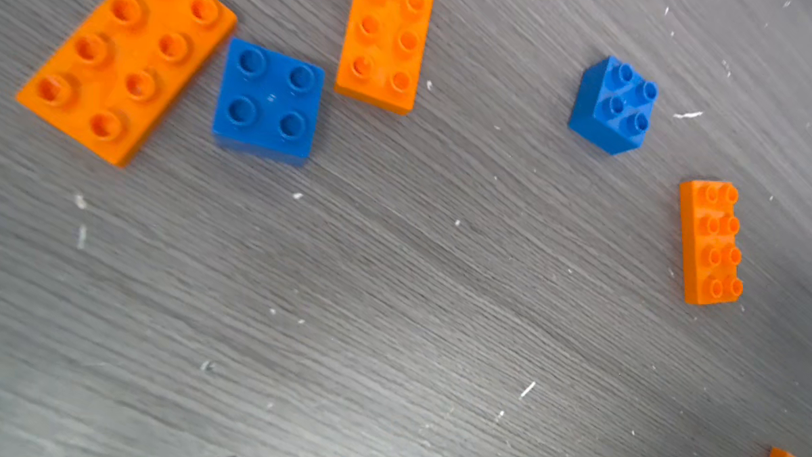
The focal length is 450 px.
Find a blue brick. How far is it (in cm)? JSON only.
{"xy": [268, 101], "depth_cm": 15.4}
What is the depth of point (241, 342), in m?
0.165
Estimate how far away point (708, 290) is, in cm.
24.3
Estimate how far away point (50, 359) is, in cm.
14.3
